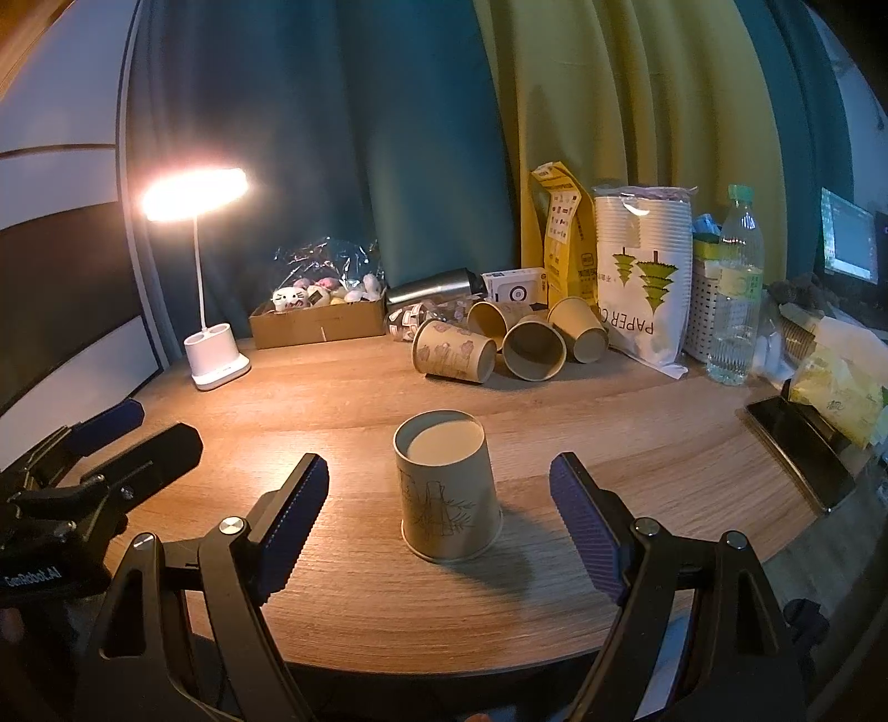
Would `dist(the tan paper cup) < dist(the metal flask)` evaluate to true, with dist measured from the camera?
=> Yes
Suppose I rotate this shot 90° clockwise to make it portrait. Will the lit desk lamp sit higher or lower in the frame than the tan paper cup?
=> Higher
Would denying that the tan paper cup is to the left of the lit desk lamp be a mistake?
=> No
To set a sponge in the opposite half of the image from the part of the paper cup bag at column 644, row 278, should the robot put it in the right or left half?
=> Left
Would a stick that only spans the distance from the camera to the tan paper cup be long enough to touch the metal flask from the camera?
=> No
If I pad the canvas so the paper cup bag at column 644, row 278 ends up centred, which side needs the extra padding, left or right?
=> Right
